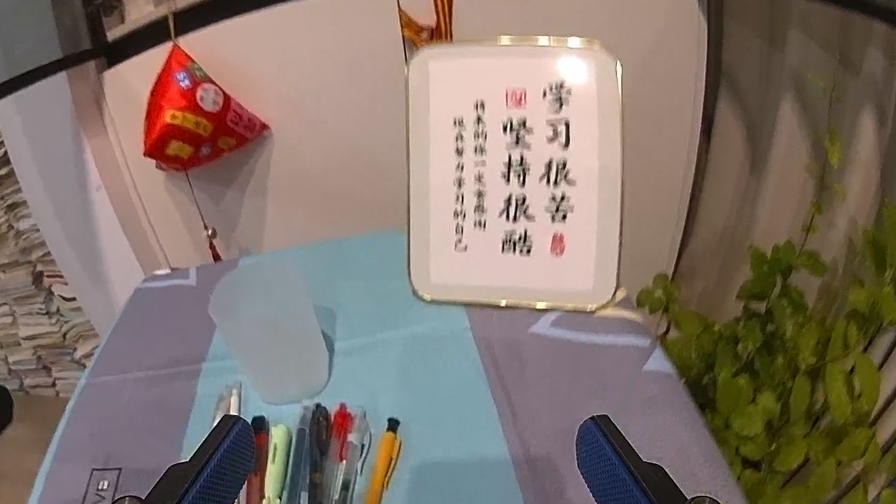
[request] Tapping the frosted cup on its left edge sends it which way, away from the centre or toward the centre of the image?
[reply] Toward the centre
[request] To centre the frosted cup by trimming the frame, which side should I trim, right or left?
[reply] Right
